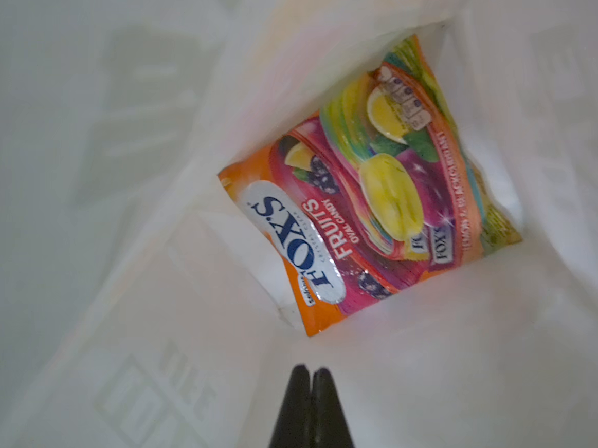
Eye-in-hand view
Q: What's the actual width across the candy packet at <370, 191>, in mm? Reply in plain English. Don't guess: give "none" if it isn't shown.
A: roughly 135 mm
